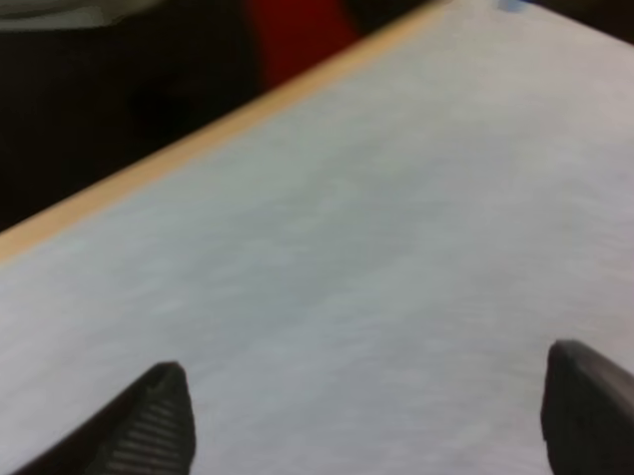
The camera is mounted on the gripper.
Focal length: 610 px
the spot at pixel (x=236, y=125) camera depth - 61.0 cm
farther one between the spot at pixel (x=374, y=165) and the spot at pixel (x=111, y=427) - the spot at pixel (x=374, y=165)
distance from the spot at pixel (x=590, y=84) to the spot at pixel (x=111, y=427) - 62.3 cm
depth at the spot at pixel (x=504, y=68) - 62.6 cm
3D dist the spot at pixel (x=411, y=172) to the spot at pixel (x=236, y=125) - 18.5 cm
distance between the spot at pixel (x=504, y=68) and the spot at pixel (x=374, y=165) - 18.8 cm
